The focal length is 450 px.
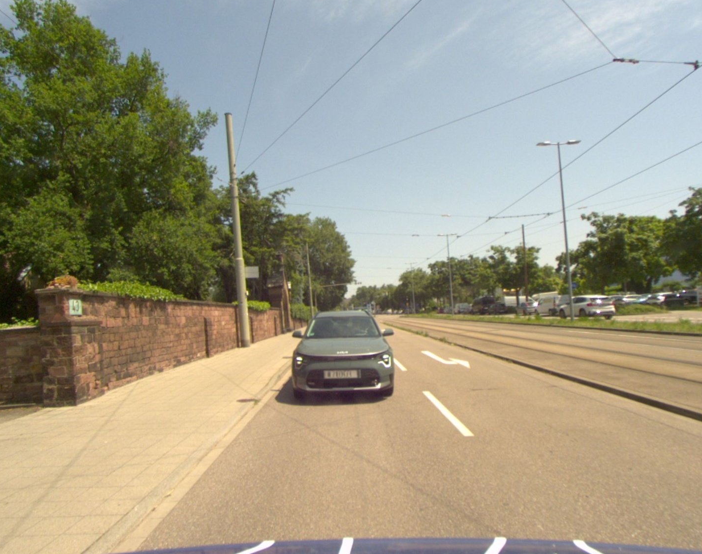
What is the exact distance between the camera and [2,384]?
8.09 m

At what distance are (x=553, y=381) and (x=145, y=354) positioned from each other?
373 inches

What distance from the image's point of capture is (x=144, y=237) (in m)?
24.2

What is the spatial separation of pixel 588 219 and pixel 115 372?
42759 millimetres

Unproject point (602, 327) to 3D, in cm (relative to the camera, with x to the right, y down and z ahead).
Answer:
(1124, 232, 2008)

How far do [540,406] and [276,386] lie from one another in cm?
543

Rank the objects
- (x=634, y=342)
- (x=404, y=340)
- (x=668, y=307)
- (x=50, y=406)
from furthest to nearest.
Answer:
(x=668, y=307) → (x=404, y=340) → (x=634, y=342) → (x=50, y=406)

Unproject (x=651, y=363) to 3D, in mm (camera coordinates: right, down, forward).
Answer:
(7187, 2087, 10657)

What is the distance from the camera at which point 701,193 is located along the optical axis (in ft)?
120

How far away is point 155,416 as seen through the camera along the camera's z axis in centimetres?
733

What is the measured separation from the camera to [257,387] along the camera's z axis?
9660 millimetres

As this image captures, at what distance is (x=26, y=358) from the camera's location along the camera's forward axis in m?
8.11

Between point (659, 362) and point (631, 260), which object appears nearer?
point (659, 362)

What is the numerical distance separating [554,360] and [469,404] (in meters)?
5.96

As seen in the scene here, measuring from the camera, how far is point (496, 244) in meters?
62.1

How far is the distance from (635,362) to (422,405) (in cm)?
657

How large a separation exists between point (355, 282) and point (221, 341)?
50.3m

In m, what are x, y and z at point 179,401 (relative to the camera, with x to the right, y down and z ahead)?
(-3.33, 2.42, 8.56)

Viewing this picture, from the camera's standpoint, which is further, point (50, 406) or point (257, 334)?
point (257, 334)

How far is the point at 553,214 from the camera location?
2141 centimetres

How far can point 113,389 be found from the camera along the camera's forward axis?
934cm

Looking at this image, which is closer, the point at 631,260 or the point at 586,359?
the point at 586,359

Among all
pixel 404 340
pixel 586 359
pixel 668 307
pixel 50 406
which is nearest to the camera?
pixel 50 406
